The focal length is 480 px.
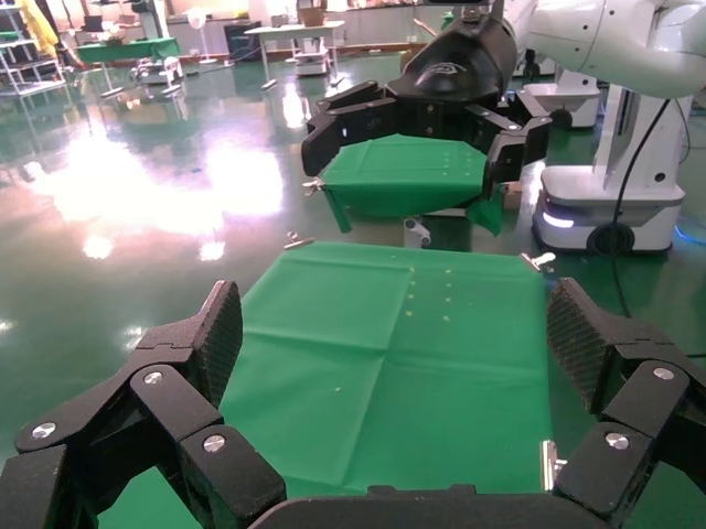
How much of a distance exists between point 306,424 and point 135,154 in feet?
11.616

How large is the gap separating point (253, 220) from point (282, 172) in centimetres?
72.9

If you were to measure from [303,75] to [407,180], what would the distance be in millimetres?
4965

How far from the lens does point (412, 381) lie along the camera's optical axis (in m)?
0.768

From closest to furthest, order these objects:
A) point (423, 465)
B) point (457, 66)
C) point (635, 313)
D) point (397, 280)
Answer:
point (457, 66)
point (423, 465)
point (397, 280)
point (635, 313)

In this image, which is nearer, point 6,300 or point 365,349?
point 365,349

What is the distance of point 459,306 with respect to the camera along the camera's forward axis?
0.940 meters

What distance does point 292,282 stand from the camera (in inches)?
39.68

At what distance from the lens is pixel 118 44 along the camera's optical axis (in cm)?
559.9

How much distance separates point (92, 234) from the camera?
2.605 m

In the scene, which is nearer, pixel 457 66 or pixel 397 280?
pixel 457 66

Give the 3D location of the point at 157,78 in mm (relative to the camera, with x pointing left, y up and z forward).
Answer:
(2334, 2218, 5768)

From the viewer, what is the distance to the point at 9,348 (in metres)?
1.835

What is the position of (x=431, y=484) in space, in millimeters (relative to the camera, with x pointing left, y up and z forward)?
(-102, -284, 612)

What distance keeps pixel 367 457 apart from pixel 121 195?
2878 mm

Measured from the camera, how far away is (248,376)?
776 mm

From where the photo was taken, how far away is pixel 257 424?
2.280 ft

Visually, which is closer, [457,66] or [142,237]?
[457,66]

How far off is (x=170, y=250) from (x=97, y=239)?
1.473 ft

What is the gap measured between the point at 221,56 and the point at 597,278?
5.839 m

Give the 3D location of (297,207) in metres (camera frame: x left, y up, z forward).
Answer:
(0.327, 0.334, 2.843)

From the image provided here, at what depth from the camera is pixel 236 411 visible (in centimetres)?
71.4

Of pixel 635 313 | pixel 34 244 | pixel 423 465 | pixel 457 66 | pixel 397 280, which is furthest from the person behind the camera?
pixel 34 244
